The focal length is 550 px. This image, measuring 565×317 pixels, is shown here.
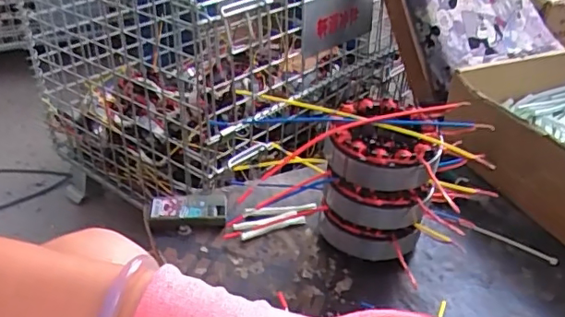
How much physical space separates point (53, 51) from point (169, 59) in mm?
362

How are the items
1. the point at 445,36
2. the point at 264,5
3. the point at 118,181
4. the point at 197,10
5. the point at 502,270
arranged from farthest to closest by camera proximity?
the point at 118,181, the point at 445,36, the point at 264,5, the point at 197,10, the point at 502,270

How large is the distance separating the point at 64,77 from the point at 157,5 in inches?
12.24

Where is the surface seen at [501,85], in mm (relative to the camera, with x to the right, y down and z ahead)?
(248, -83, 617)

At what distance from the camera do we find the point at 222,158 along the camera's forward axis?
107.6 cm

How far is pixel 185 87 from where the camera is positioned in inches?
55.77

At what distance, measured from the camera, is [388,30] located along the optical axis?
129.0cm

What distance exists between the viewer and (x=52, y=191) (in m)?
1.45

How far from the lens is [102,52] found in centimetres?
121.9

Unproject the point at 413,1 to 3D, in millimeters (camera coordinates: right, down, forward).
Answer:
(276, -333, 1153)

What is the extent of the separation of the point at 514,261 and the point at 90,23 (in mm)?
1010

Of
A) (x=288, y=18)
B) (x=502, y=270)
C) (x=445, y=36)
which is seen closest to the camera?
(x=502, y=270)

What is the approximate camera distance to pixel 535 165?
0.49m

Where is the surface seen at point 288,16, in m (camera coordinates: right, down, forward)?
(0.018, -0.430, 1.643)

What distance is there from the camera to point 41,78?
134.4 cm

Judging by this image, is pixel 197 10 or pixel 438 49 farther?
pixel 438 49

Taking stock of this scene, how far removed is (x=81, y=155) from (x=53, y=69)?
217mm

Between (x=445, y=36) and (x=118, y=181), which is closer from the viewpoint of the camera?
(x=445, y=36)

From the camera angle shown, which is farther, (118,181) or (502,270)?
(118,181)

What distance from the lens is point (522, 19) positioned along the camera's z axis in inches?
48.59

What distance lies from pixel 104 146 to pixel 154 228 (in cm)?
85.3

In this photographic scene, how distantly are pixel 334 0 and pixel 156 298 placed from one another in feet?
3.18

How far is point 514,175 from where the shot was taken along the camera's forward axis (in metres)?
0.52
